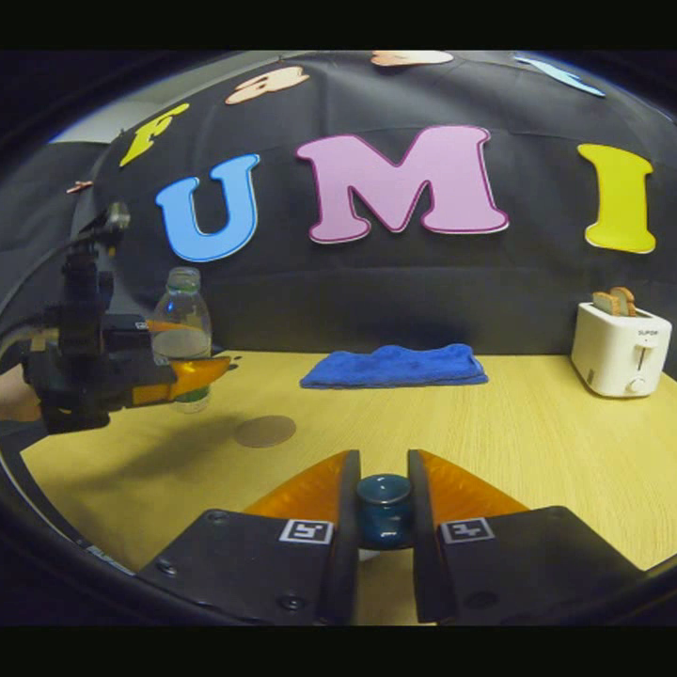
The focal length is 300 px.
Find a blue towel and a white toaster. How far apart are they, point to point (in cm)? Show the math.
Blue towel: at (394, 368), depth ≈ 57.2 cm
White toaster: at (620, 344), depth ≈ 34.9 cm
Gap in the image plane ≈ 33.8 cm
Depth gap = 57.2 − 34.9 = 22.3 cm
Distance = √(gap in the image plane² + depth gap²) = √(33.8² + 22.3²) = 40.5 cm
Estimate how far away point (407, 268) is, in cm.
56.4
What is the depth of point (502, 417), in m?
0.403
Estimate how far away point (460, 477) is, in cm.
11.0
